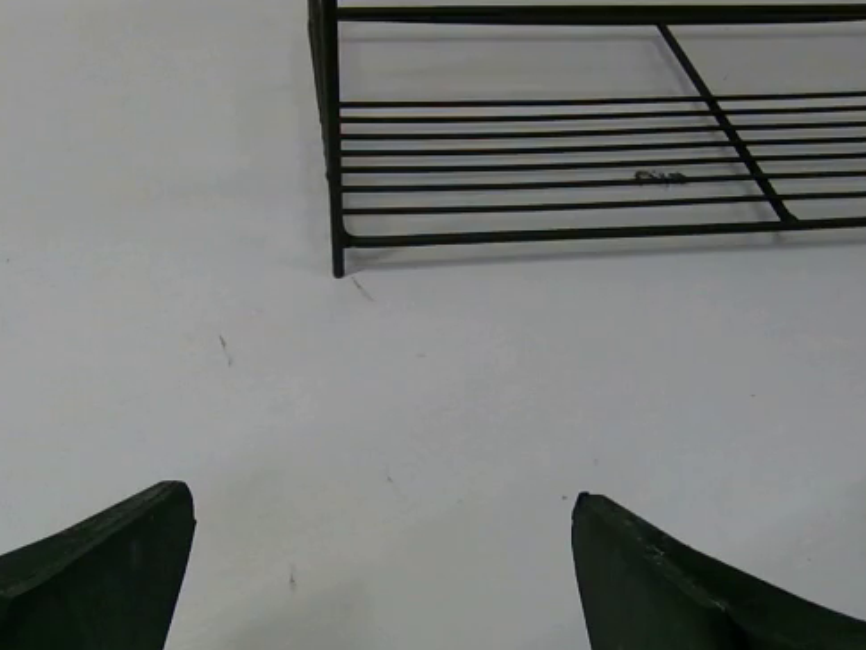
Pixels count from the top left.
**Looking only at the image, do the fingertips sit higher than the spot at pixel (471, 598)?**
Yes.

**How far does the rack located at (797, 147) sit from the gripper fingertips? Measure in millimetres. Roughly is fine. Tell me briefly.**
The gap is 365 millimeters.

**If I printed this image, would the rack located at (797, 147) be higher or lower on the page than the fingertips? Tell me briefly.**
The rack located at (797, 147) is higher in the image.

